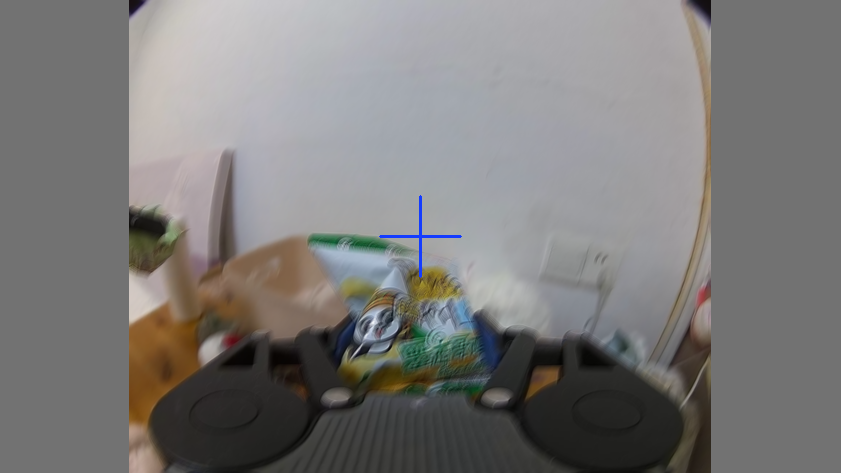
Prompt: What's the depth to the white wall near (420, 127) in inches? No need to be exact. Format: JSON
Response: {"result_in": 19}

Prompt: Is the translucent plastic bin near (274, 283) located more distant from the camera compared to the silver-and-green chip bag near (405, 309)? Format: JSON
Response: {"result": true}

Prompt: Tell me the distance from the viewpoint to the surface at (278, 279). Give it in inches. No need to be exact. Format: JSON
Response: {"result_in": 17}

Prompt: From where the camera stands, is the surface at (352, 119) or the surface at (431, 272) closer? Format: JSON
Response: {"result": "surface at (431, 272)"}

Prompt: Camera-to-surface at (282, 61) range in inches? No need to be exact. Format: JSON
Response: {"result_in": 20}

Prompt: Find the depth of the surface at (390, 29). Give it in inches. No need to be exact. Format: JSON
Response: {"result_in": 17}

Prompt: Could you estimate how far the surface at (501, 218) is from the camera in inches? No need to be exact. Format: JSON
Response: {"result_in": 20}

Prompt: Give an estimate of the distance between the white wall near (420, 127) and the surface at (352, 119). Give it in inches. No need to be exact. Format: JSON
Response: {"result_in": 6}

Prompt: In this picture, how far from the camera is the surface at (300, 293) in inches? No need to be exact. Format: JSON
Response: {"result_in": 20}

